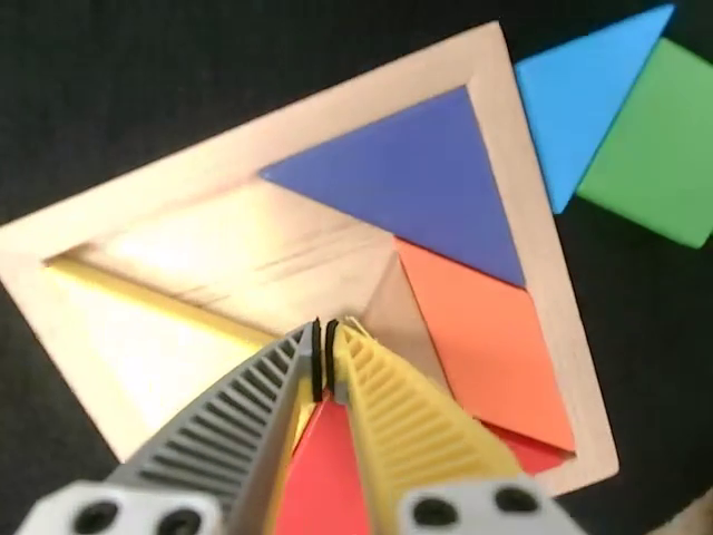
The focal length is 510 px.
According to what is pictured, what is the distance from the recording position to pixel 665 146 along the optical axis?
11.2cm

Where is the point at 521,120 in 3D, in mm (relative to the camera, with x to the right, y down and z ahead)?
(38, -30, 110)

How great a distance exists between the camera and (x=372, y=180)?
0.114 meters

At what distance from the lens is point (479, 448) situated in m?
0.086

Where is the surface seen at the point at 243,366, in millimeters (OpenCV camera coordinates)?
(-21, 22, 105)

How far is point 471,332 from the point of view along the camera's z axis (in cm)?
12.6

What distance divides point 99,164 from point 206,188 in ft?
0.076

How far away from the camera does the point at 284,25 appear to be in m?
0.103

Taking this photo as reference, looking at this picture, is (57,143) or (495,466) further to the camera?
(57,143)

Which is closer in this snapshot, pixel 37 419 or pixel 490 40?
pixel 490 40

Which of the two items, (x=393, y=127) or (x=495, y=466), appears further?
(x=393, y=127)

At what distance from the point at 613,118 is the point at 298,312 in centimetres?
8.3

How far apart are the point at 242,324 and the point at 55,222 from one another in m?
0.048

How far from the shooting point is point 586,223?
0.388 feet

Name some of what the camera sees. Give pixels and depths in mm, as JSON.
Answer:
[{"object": "red triangle", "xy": [323, 480], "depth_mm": 137}, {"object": "green square", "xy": [658, 145], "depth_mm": 112}, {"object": "orange triangle", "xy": [480, 333], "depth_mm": 126}, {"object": "light blue triangle", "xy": [579, 100], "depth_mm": 108}, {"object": "dark blue triangle", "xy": [423, 178], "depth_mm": 114}, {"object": "pale yellow triangle", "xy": [145, 347], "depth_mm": 123}]

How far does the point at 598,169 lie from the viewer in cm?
11.3

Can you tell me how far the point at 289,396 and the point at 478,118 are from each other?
0.233ft

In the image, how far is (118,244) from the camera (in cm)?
11.8
